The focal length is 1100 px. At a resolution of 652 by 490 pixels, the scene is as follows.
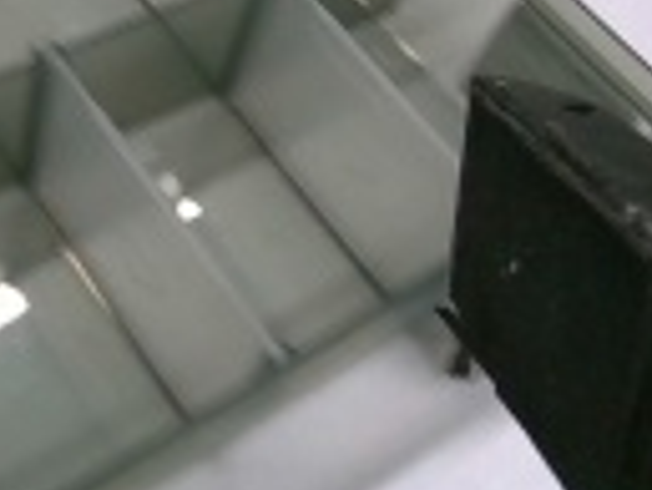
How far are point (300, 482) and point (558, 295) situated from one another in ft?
0.370

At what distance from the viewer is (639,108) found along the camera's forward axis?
21.3cm

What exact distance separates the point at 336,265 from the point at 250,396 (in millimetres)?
64

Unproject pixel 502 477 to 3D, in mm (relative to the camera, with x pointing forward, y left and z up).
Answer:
(210, -30, -41)

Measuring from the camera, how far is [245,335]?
0.163 meters

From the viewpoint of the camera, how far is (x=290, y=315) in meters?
0.212

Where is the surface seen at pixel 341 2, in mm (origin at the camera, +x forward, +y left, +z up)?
(227, -3, 50)

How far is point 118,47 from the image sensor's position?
188 mm

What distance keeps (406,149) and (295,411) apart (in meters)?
0.051

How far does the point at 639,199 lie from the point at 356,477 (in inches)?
4.84

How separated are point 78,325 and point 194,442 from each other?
45 mm

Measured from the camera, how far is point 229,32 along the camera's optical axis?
0.692 ft

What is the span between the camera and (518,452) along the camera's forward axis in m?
0.213

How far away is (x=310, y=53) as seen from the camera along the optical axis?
203 mm

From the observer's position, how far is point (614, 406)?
86mm

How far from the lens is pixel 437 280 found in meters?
0.179

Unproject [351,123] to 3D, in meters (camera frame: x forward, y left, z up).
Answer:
(0.204, -0.004, 0.022)
